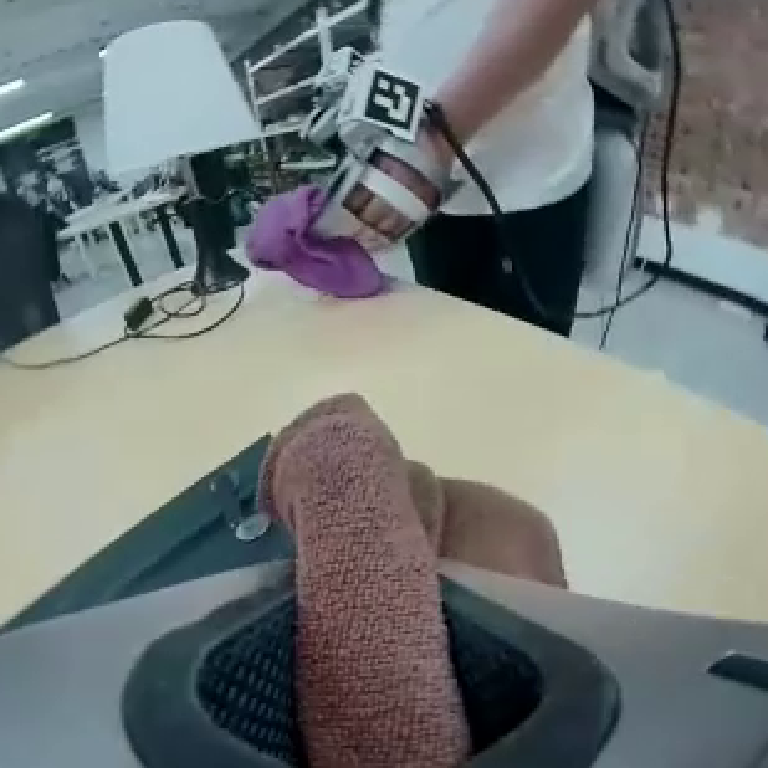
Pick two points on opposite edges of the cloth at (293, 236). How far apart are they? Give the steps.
Actual span ≈ 13.7 cm
Opposite edges: (269, 203), (337, 295)
Span in the image = √((337 − 269)² + (295 − 203)²) = 114 px
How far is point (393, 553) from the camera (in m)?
0.082
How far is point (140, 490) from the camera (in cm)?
24.7
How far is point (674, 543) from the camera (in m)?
0.158
